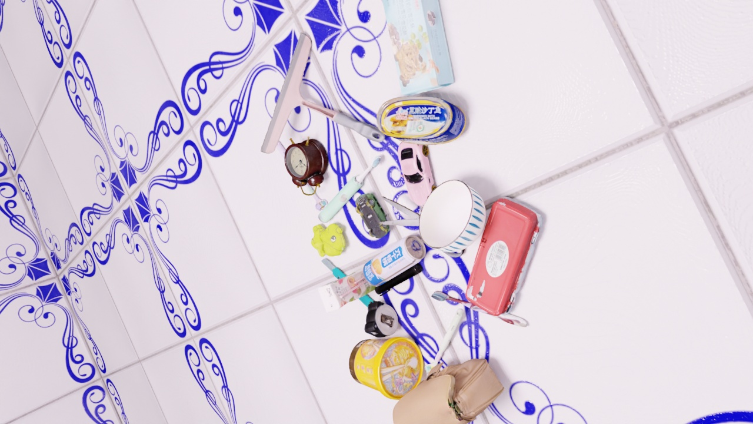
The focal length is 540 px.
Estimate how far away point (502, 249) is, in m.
0.859
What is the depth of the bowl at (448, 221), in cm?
87.2
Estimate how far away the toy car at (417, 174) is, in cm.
94.9
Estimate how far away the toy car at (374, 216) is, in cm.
104.2
